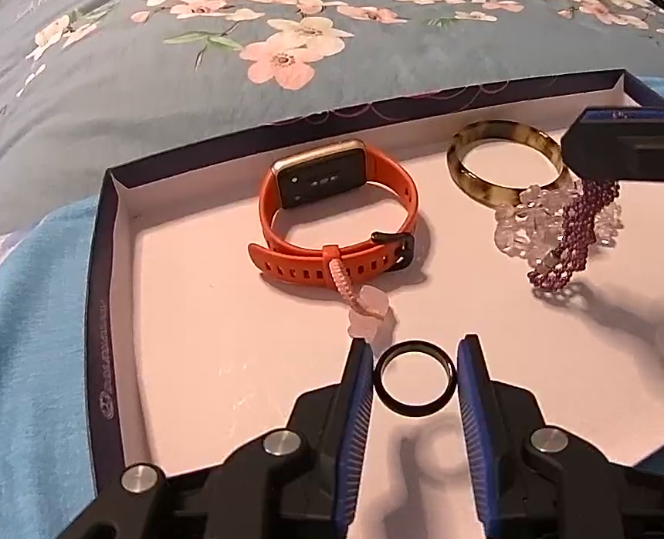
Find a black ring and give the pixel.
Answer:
(415, 388)

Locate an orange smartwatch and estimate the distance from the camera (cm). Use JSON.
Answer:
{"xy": [334, 216], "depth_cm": 21.0}

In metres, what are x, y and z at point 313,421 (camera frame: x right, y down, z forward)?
(-0.004, 0.031, 0.093)

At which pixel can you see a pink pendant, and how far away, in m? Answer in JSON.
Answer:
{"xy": [365, 309], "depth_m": 0.170}

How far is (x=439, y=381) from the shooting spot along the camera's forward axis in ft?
0.438

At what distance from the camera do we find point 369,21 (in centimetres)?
51.7

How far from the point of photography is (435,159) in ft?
0.757

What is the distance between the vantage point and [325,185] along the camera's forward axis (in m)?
0.209

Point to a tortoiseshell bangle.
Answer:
[504, 162]

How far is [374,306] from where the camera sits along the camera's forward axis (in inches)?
6.79

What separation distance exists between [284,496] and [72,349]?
0.141m

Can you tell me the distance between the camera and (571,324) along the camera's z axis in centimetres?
16.5

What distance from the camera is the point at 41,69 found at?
489 mm

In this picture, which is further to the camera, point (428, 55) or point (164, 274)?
point (428, 55)

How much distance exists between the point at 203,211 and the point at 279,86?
228 millimetres

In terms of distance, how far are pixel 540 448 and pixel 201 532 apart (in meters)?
0.062

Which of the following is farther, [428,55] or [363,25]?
[363,25]

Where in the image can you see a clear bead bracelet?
(523,216)

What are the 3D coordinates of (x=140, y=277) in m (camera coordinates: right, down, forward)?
(-0.084, 0.005, 0.197)

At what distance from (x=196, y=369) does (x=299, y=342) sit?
40mm

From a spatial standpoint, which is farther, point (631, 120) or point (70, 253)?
point (70, 253)

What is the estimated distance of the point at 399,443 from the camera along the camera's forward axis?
14.6 centimetres
